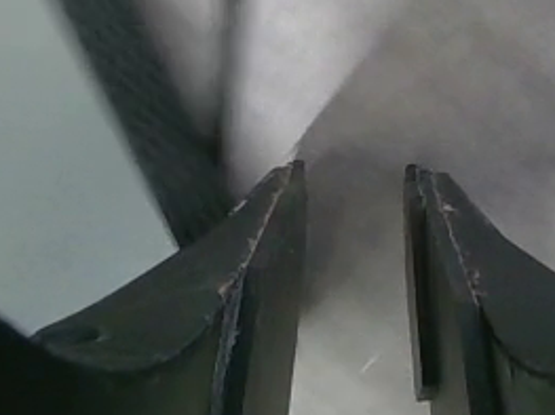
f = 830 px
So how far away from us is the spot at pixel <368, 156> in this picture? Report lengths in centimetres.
15.1
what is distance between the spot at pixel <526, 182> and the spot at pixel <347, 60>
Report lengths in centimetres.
3.9
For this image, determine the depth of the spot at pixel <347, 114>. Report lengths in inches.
5.9
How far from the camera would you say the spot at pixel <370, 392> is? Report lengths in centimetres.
16.7
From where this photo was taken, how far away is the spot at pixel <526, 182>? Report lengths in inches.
5.7
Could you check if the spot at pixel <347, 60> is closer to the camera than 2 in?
no
